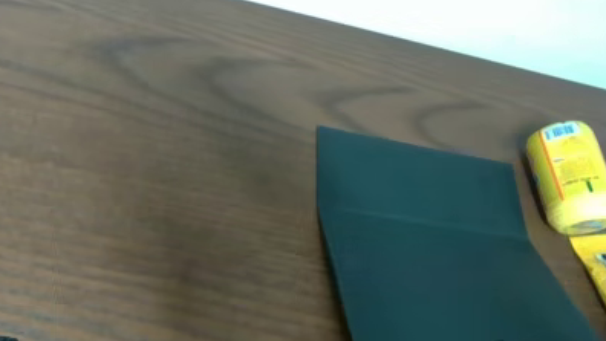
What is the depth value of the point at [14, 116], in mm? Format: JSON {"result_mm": 348}
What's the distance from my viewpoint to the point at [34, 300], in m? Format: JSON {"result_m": 0.30}
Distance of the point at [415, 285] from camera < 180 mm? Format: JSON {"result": false}
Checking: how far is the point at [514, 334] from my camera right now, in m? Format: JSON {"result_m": 0.36}
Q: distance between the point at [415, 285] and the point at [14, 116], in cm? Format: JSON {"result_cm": 32}
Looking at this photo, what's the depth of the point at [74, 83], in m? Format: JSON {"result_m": 0.38}
